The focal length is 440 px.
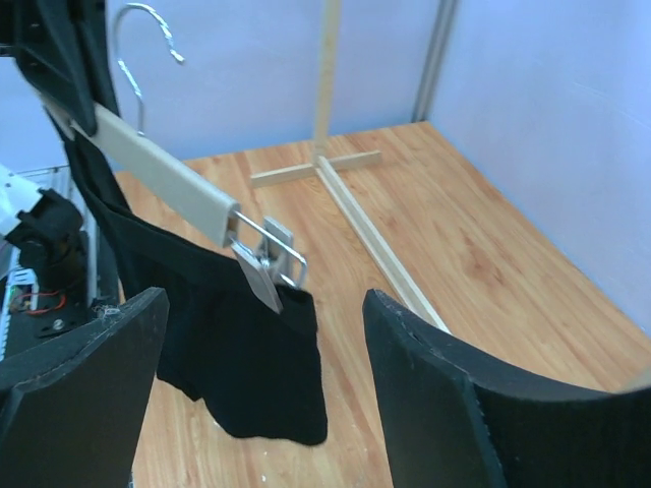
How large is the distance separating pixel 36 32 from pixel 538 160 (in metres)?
0.740

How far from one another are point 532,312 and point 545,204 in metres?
0.209

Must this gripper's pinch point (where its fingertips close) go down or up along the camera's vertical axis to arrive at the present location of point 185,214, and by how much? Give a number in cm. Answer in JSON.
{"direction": "up", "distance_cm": 3.6}

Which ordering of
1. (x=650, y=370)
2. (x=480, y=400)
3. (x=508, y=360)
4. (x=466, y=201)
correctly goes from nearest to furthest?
(x=480, y=400), (x=650, y=370), (x=508, y=360), (x=466, y=201)

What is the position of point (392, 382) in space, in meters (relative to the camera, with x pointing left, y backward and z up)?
(-0.017, -0.117, -0.036)

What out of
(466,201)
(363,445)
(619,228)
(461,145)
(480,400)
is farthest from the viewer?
(461,145)

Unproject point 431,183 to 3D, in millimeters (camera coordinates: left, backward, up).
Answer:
(-203, -866, 117)

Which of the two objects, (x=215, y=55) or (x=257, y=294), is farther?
(x=215, y=55)

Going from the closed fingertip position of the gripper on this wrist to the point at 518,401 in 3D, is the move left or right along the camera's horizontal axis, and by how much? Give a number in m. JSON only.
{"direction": "right", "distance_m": 0.045}

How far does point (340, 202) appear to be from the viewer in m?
0.795

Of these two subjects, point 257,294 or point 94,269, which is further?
point 94,269

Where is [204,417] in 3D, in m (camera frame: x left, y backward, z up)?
(0.144, -0.511, -0.207)

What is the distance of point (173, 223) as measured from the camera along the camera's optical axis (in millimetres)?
730

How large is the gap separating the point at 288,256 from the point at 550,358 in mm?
531

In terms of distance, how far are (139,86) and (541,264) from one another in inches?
29.70

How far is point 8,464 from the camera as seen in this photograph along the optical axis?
0.060 meters

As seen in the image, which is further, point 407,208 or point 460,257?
point 407,208

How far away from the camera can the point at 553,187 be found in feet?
2.463

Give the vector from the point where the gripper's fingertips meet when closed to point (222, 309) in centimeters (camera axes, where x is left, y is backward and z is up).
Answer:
(4.4, -12.1, -2.2)

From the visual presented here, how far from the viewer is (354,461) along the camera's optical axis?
0.496 metres

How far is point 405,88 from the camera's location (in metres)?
0.983

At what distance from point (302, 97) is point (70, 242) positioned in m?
0.540

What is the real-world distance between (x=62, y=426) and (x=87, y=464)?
0.63 inches

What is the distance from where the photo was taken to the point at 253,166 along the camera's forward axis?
0.867m

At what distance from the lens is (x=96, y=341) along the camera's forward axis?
9.1 centimetres

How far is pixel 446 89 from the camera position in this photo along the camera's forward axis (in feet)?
3.132

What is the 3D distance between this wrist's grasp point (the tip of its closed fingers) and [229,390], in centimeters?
23.1
